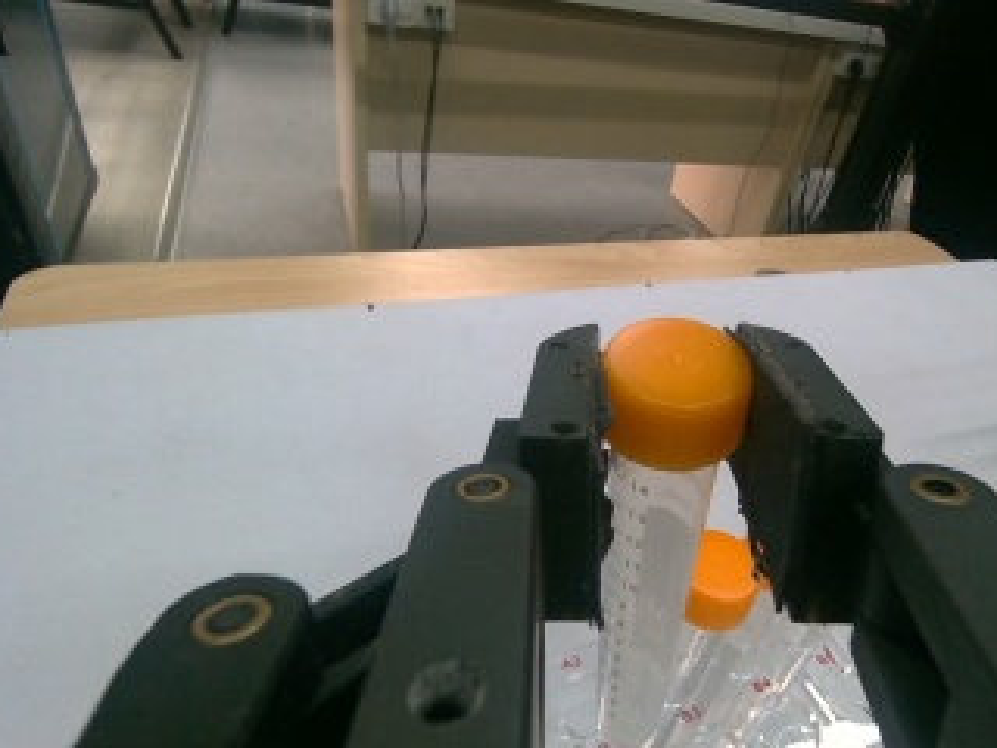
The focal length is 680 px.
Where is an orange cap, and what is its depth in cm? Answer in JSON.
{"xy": [724, 584], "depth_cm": 14.9}
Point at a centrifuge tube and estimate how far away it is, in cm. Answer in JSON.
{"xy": [693, 419], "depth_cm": 9.5}
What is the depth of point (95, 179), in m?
1.702
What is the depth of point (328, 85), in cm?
285.9
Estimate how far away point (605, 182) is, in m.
2.476
